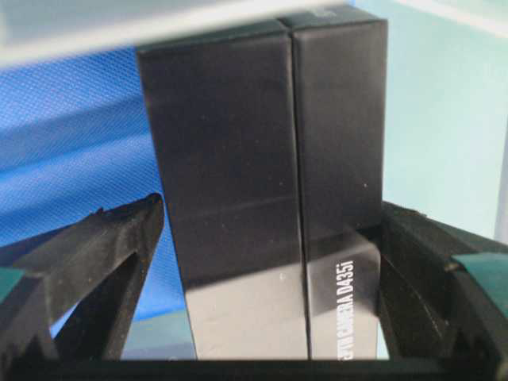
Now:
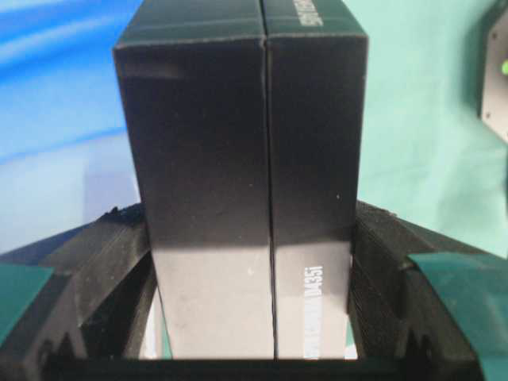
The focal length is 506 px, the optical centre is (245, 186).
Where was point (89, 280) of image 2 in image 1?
on the gripper
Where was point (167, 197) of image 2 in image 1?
moved
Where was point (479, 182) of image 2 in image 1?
out of view
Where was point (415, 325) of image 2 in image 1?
on the gripper
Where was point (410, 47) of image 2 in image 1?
out of view
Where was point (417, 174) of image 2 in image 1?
out of view
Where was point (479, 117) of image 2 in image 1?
out of view
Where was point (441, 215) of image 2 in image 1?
out of view
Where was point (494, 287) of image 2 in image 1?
on the gripper
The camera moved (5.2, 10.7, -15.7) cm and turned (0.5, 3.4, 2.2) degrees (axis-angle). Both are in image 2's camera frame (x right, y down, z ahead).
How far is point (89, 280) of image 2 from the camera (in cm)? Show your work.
Match in image 1: it moves with the camera, so can't triangulate
Depth ~ 10.6 cm
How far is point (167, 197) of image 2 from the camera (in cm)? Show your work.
Match in image 1: it moved, so can't triangulate
Depth ~ 11.9 cm
